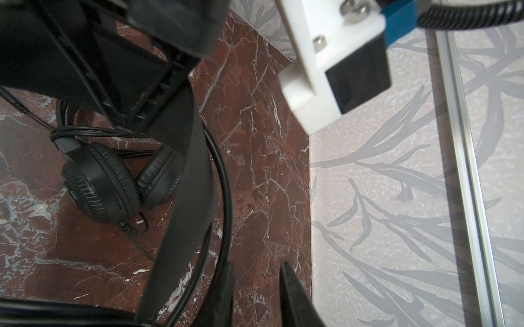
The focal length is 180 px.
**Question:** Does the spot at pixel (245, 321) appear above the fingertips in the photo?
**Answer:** no

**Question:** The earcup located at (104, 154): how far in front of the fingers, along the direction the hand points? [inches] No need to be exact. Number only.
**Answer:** 5

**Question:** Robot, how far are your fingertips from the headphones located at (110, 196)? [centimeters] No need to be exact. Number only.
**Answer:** 20

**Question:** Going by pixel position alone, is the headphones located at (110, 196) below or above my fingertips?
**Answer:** above

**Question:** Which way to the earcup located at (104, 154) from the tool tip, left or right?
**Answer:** left

